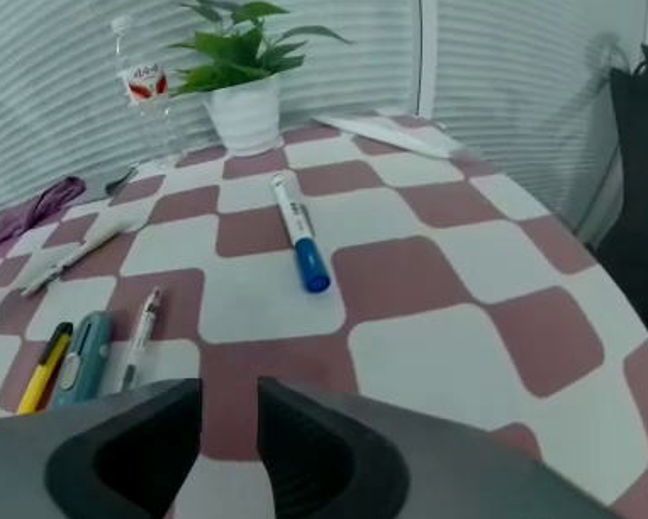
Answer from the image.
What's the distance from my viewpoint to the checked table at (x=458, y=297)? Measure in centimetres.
Roughly 17.1cm.
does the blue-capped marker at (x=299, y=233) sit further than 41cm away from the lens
No.
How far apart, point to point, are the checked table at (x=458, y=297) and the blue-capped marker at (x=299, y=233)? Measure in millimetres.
Roughly 117mm.
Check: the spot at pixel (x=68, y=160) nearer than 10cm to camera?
No.
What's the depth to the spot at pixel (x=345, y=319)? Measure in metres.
Roughly 0.158m.
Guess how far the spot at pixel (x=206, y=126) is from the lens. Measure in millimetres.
Roughly 377mm.
